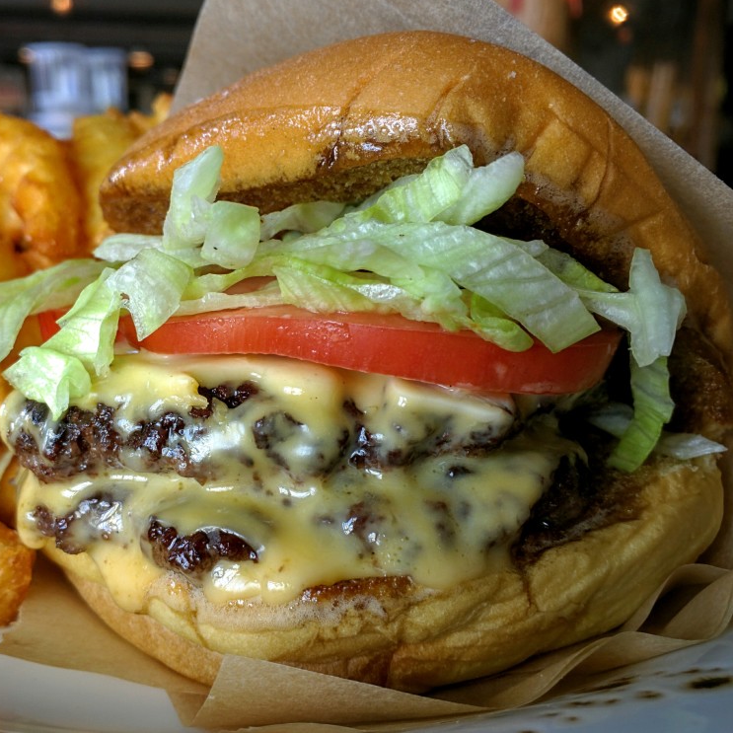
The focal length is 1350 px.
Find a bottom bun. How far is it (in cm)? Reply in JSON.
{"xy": [434, 617], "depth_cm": 20.3}
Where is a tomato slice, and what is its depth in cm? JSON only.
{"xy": [382, 348], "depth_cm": 20.4}
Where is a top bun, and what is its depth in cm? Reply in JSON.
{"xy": [412, 126], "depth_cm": 20.1}
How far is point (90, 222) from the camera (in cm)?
27.8
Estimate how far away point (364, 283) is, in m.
0.209
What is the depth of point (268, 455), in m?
0.207
